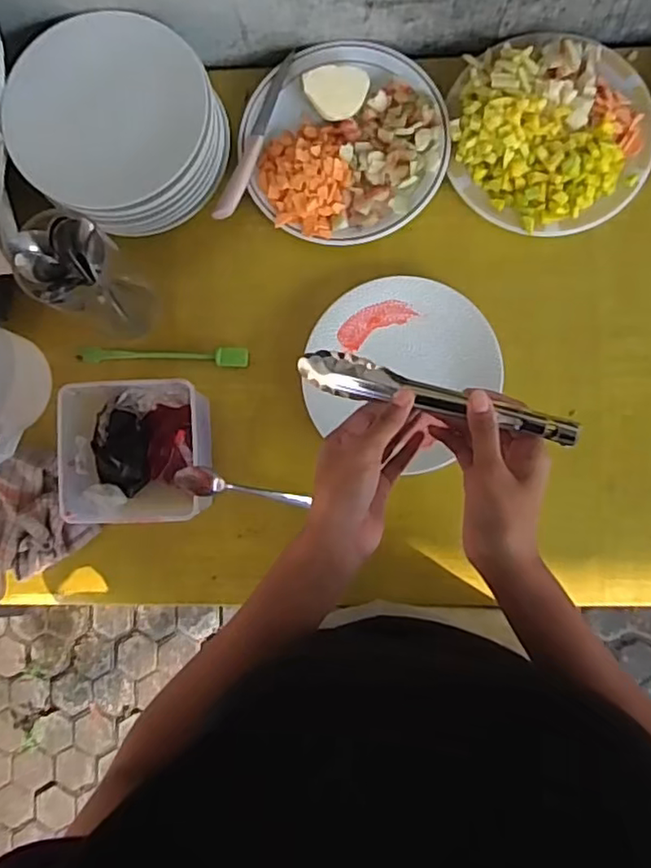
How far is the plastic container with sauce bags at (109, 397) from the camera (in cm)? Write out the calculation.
Edge pixels: (57, 451), (212, 451)
Physical span across the line of sight ≈ 15.8 cm
Span in pixels = 212 - 57 = 155 px
Focal length ≈ 620 px
Distance = focal length × physical span / span in pixels = 620 × 15.8 / 155 = 63.2 cm
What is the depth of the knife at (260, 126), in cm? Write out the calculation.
Edge pixels: (294, 52), (219, 220)
Physical span across the line of sight ≈ 20.0 cm
Span in pixels = √((294 - 219)² + (220 - 52)²) = 184 px
Distance = focal length × physical span / span in pixels = 620 × 20.0 / 184 = 67.4 cm
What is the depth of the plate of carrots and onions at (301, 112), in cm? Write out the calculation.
Edge pixels: (236, 143), (451, 143)
Physical span across the line of sight ≈ 22.8 cm
Span in pixels = 451 - 236 = 215 px
Distance = focal length × physical span / span in pixels = 620 × 22.8 / 215 = 65.7 cm
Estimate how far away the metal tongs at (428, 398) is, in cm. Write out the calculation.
Edge pixels: (298, 364), (579, 430)
Physical span across the line of sight ≈ 21.3 cm
Span in pixels = √((579 - 298)² + (430 - 364)²) = 289 px
Distance = focal length × physical span / span in pixels = 620 × 21.3 / 289 = 45.7 cm
